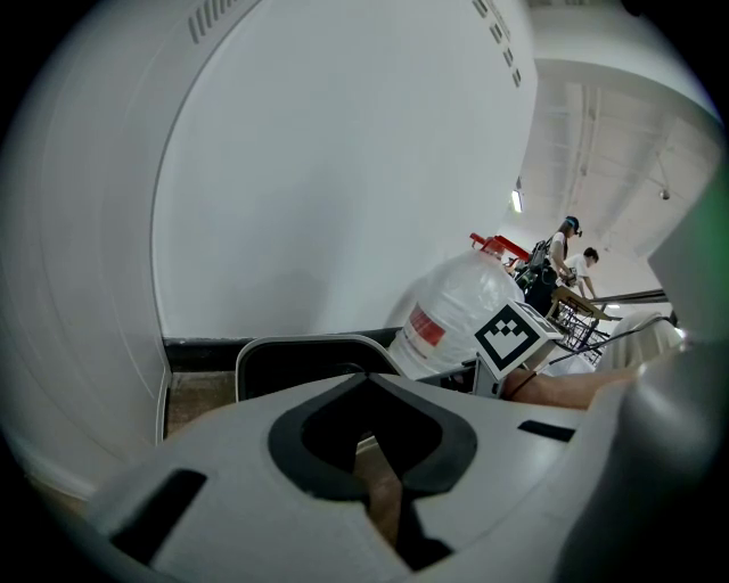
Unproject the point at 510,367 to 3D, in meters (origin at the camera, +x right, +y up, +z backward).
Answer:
(0.137, -0.072, -0.123)

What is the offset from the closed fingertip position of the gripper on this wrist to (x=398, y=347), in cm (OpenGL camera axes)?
(9.8, -12.2, -39.4)

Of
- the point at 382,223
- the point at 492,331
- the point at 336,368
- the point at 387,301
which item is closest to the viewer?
the point at 492,331

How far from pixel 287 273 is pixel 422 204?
378 millimetres

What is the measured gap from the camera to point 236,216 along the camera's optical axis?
0.22 m

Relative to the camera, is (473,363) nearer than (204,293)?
Yes

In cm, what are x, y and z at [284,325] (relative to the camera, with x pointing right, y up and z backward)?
(-18.4, -8.1, -37.7)

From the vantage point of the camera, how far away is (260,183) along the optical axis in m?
0.22

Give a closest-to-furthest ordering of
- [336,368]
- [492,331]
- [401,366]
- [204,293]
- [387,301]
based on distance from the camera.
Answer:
[492,331] → [204,293] → [336,368] → [401,366] → [387,301]

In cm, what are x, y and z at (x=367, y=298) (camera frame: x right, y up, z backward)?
(1.2, -2.4, -49.3)

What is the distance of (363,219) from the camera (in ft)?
1.16

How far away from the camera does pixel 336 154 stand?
0.25 metres

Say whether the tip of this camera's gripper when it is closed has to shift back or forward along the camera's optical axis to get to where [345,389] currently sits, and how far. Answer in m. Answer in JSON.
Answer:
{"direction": "back", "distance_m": 0.028}

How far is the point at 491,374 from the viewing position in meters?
0.14

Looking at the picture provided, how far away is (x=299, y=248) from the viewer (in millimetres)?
310

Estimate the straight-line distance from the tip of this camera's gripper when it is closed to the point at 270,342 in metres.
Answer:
0.21

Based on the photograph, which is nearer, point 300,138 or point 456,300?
point 300,138

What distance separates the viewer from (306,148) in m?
0.22

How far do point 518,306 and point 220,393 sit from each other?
580 mm

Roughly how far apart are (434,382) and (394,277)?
1.132 feet

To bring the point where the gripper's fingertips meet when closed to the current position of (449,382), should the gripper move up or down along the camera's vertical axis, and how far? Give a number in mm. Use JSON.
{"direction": "down", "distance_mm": 66}

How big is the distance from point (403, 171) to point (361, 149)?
0.12 m

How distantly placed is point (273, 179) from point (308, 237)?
0.386ft

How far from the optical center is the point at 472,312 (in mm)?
366

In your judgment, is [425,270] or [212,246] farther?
[425,270]

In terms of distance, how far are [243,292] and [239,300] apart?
0.062 ft

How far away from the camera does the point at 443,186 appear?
1.405 feet
